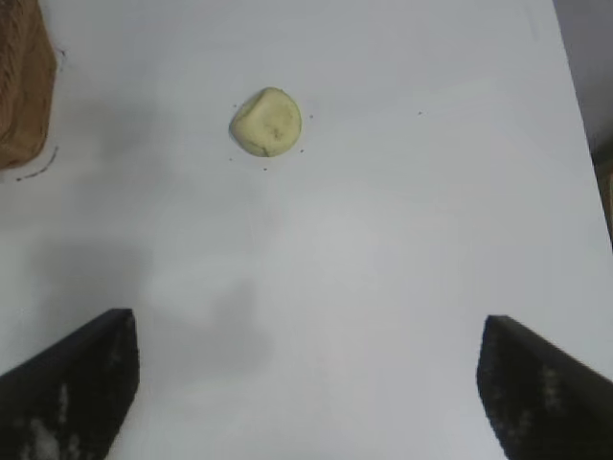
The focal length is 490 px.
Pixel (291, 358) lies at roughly 37.8 cm from the camera.
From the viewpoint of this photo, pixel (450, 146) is 44.5 cm away.
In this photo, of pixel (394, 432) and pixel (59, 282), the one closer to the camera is pixel (394, 432).
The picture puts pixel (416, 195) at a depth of 42.8 cm.
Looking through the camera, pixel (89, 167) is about 45.5 cm away.
